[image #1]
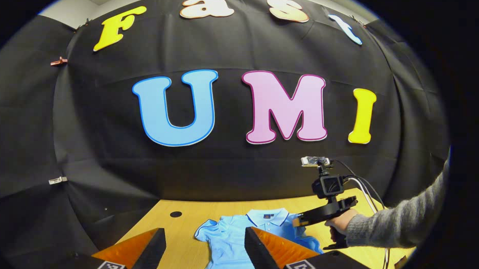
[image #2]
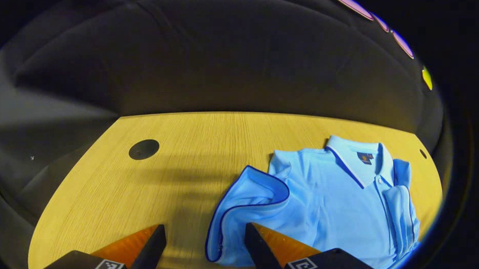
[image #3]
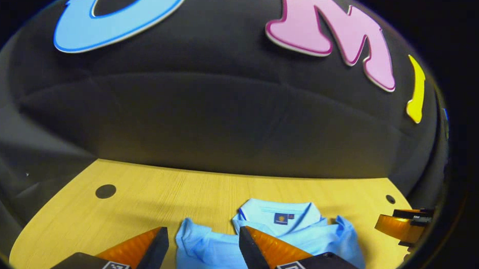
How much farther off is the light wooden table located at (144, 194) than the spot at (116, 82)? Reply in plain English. About 5.4 centimeters further away.
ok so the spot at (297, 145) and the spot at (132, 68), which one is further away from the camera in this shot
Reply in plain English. The spot at (297, 145) sits farther back.
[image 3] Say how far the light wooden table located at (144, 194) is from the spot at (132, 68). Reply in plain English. About 27.8 centimeters.
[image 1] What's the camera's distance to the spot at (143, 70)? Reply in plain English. The depth is 54.6 centimeters.
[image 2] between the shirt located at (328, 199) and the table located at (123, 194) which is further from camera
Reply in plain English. It's the shirt.
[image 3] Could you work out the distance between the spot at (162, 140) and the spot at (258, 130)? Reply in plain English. Looks like 19.5 centimeters.
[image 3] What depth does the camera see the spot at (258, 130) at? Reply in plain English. That's 30.6 centimeters.
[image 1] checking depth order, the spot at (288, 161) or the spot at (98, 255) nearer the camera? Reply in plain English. The spot at (98, 255) is nearer the lens.
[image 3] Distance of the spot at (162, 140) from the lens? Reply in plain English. Approximately 30.8 centimeters.
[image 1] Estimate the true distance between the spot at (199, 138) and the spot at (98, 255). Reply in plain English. Around 55.4 centimeters, point to point.
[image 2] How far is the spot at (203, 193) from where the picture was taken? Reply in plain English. It's 16.1 centimeters away.
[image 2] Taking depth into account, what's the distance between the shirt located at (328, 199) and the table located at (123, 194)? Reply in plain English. I get 24.9 centimeters.
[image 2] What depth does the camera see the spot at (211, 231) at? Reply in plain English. Looks like 12.0 centimeters.
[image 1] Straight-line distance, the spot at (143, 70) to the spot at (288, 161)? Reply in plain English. roughly 73.9 centimeters
